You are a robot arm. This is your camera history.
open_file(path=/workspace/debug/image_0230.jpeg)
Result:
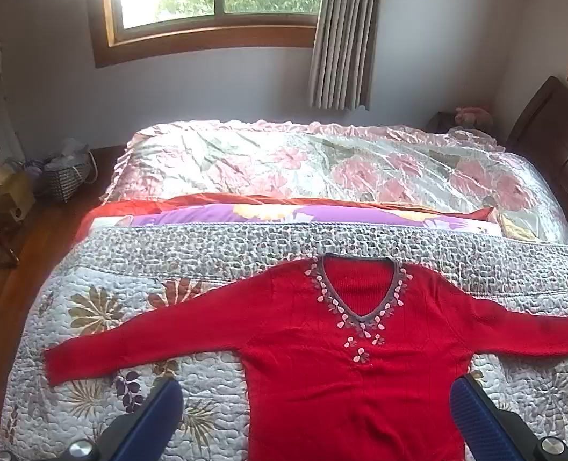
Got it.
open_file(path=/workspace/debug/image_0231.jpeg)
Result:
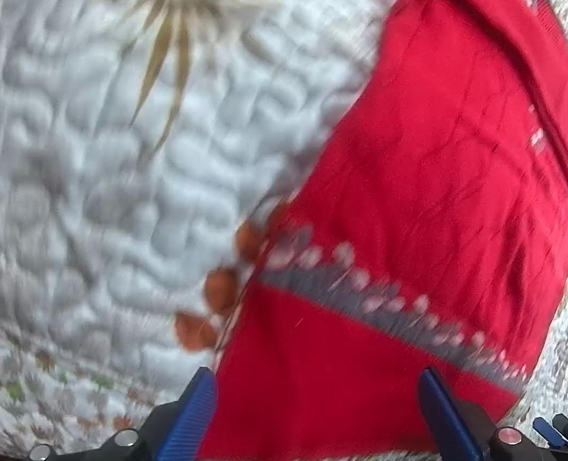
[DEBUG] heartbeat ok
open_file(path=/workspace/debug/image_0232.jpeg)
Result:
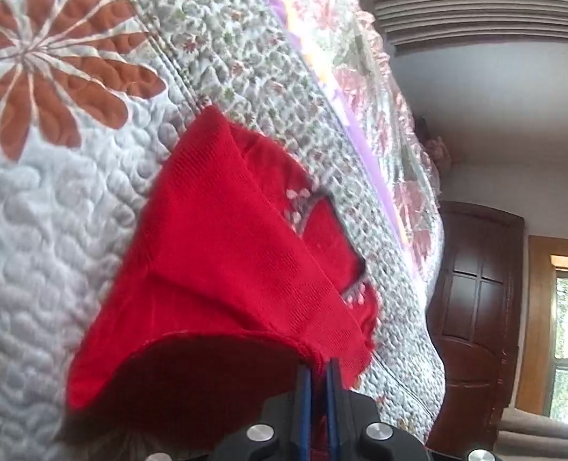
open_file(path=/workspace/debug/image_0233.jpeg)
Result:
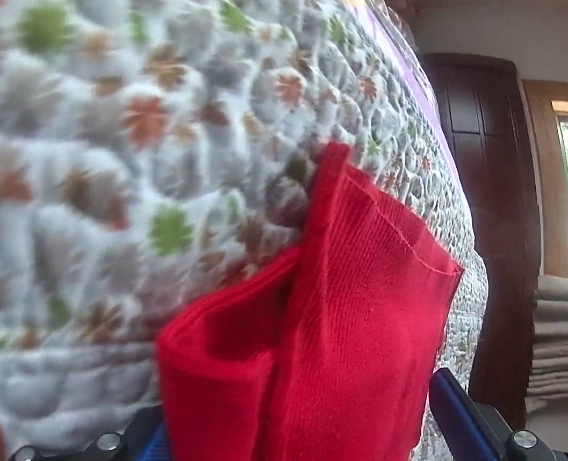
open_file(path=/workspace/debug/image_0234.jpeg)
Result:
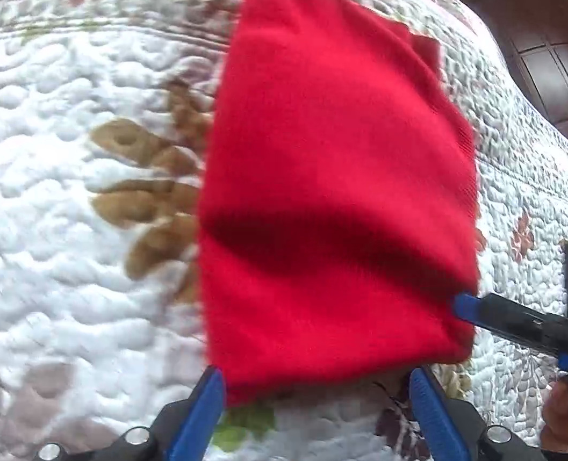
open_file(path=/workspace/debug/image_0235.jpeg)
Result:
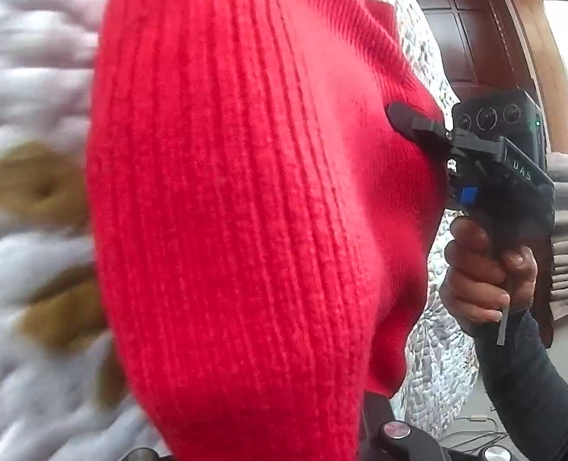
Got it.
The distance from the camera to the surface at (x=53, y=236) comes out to 91 mm.
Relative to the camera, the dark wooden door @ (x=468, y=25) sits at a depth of 943 mm.
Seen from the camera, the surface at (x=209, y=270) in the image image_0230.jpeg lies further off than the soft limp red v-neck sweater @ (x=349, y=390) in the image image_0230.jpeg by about 183 mm.
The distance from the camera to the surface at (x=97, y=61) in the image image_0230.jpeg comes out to 1712 mm.
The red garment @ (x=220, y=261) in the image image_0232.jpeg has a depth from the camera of 311 mm.
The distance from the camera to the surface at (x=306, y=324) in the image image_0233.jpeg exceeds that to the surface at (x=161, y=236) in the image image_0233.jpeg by 43 mm.
